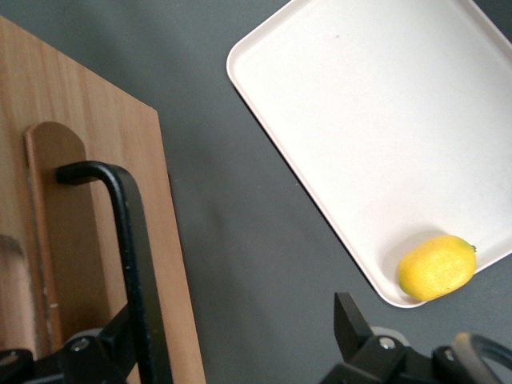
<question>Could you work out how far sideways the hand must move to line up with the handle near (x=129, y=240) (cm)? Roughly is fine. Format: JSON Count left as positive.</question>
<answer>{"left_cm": 4}</answer>
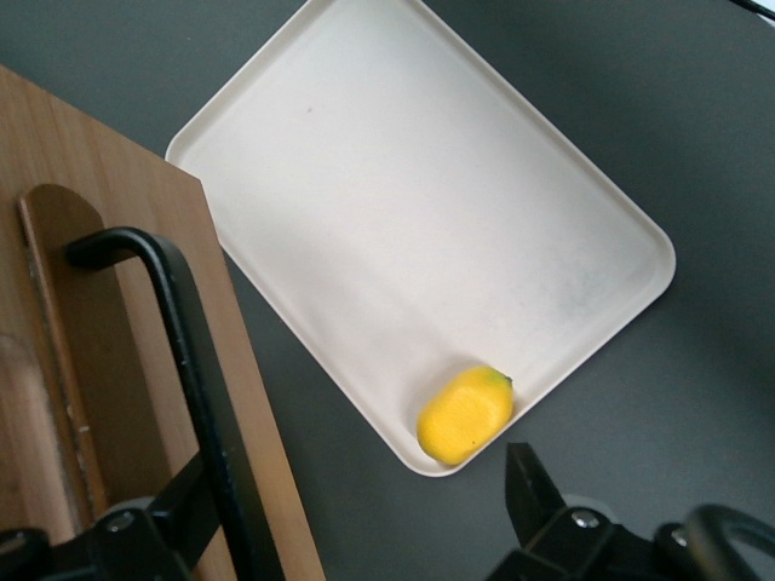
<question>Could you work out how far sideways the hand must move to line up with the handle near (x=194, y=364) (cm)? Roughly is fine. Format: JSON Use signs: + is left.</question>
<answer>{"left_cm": 4}</answer>
